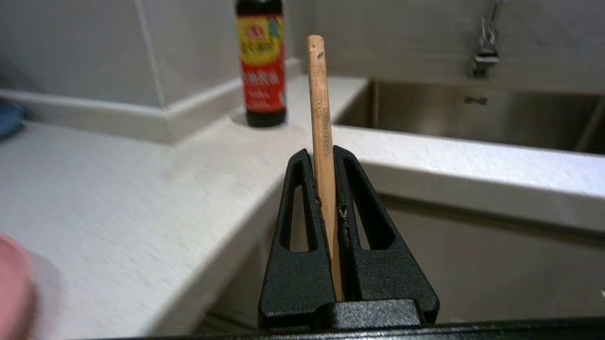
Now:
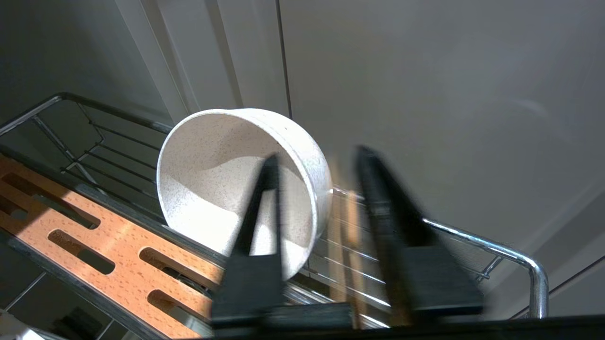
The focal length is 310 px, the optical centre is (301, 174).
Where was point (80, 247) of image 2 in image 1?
out of view
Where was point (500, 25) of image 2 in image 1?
[451, 289]
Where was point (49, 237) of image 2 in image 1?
out of view
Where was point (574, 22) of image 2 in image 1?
[479, 293]
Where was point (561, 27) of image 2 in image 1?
[475, 293]
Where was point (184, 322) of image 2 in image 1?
out of view
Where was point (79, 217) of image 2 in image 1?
out of view
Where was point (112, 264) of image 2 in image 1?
out of view
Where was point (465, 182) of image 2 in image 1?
out of view
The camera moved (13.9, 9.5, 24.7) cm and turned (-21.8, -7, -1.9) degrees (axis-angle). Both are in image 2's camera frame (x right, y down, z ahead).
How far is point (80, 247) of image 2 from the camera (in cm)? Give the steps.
Match in image 1: out of view, so can't triangulate
Depth by eye ≈ 20.1 cm
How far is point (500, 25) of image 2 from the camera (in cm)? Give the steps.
Match in image 1: (451, 289)
Lens distortion: small
With the camera's turn undone = (451, 289) rotated by (21.8, 7, 1.9) degrees = (487, 175)
Parallax in y = 175 - 25 = 150 px
Pixels from centre = 175 - 174 = 1 px
Depth = (focal length · move down - pixels from centre · move ahead) / parallax = (310 · 9.5 - 1 · 24.7) / 150 = (2945 - 24.7) / 150 = 2920.3 / 150 = 19.5 cm
